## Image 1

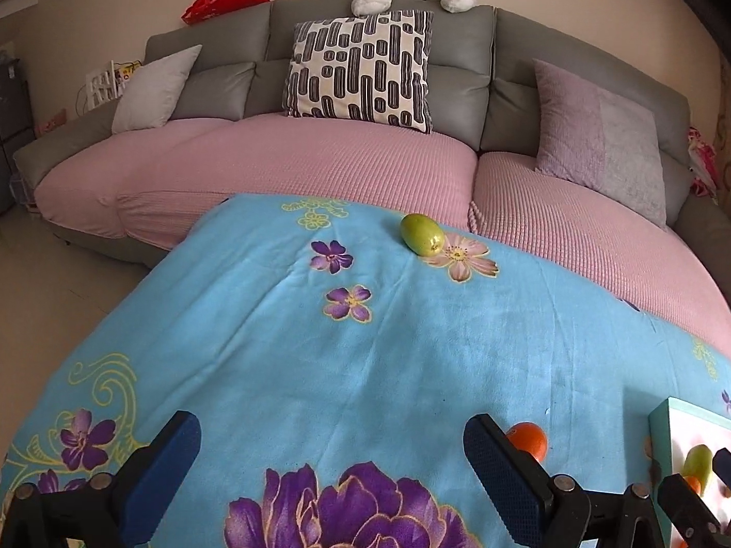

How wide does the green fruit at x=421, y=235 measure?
approximately 2.0 in

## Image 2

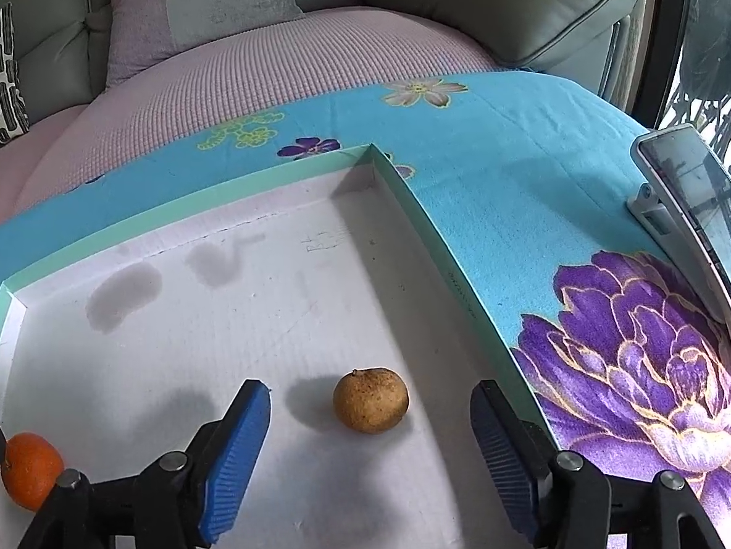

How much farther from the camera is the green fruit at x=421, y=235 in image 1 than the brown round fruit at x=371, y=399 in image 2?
6.7 in

